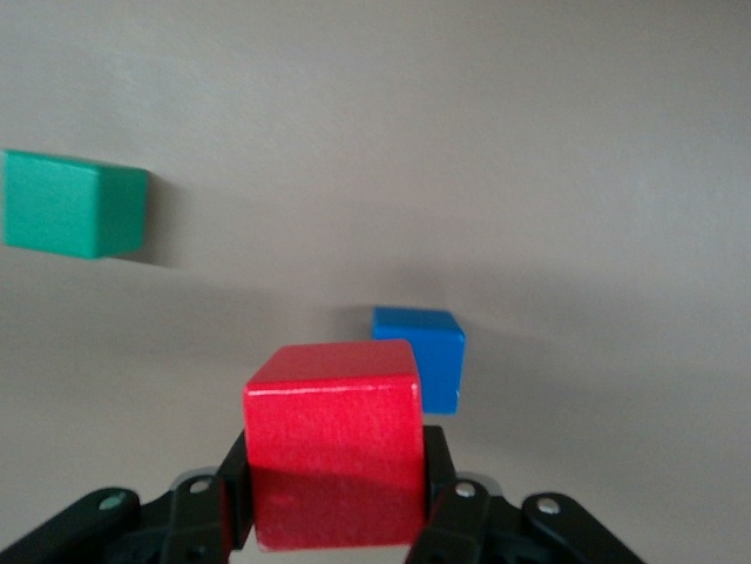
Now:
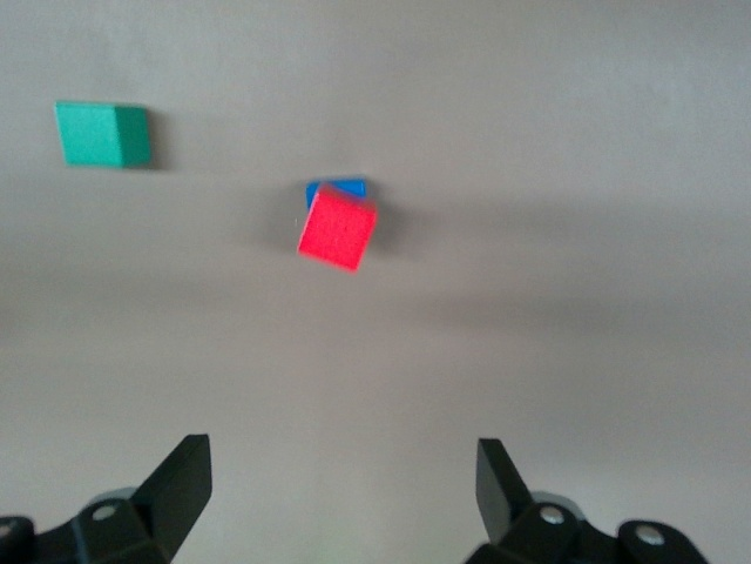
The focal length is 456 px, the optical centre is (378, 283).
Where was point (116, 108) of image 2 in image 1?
[104, 170]
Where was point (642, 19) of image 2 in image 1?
out of view
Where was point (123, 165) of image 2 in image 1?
[95, 255]
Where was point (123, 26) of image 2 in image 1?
[140, 58]
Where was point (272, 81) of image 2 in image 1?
[341, 162]
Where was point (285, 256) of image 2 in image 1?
hidden
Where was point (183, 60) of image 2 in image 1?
[218, 116]
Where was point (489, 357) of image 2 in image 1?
out of view
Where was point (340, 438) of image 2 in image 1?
out of view
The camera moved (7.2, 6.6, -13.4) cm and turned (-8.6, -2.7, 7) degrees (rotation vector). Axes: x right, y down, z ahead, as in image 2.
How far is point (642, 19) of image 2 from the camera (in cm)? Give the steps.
Same point in image 1: out of view, so can't triangulate
Depth by eye ≈ 38.1 cm
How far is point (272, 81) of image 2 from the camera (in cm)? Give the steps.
Same point in image 1: (341, 162)
Lens distortion: small
Without the rotation = (341, 162) rotated by (8.6, 2.7, -7) degrees = (342, 90)
Parallax in x = 342 - 272 = 70 px
Pixels from centre = 342 - 378 = -36 px
Depth = (focal length * move right - pixels from centre * move ahead) / parallax = (456 * 7.2 - (-36) * (-13.4)) / 70 = (3283.2 - 482.4) / 70 = 2800.8 / 70 = 40.0 cm
